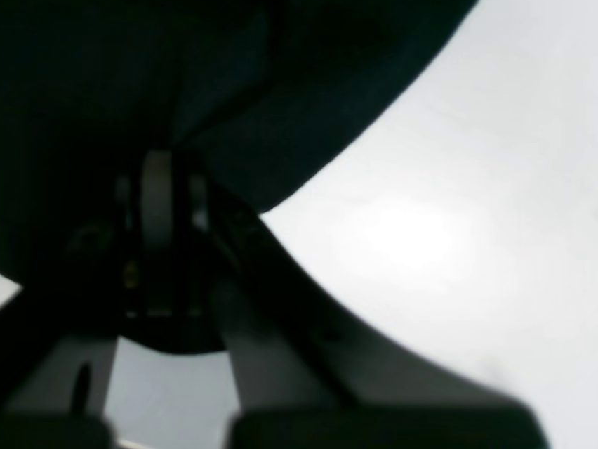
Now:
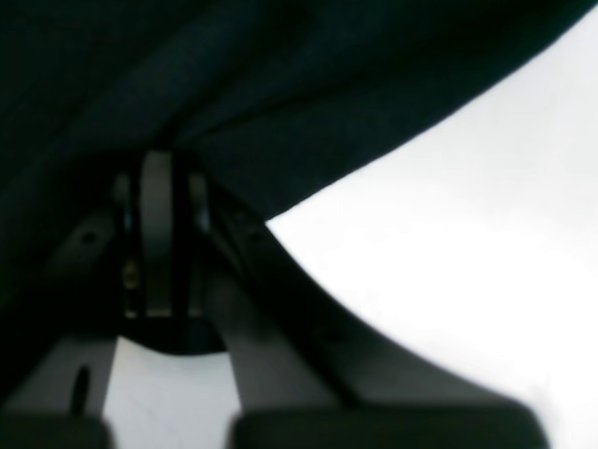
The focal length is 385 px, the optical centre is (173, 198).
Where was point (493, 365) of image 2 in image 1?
[379, 262]
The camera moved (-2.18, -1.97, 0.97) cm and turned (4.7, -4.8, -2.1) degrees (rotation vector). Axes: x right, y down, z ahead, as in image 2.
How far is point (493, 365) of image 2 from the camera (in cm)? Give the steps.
In image 1: (379, 262)
Lens distortion: small
With the camera's turn undone = (379, 262) rotated by (-4.7, 4.8, 2.1) degrees = (424, 308)
Parallax in x = 424 - 493 = -69 px
Pixels from centre = 424 - 173 = 251 px
Depth = (focal length · move right - pixels from centre · move ahead) / parallax = (385 · (-2.18) - 251 · 0.97) / (-69) = (-839.3 - 243.47) / (-69) = -1082.77 / (-69) = 15.7 cm
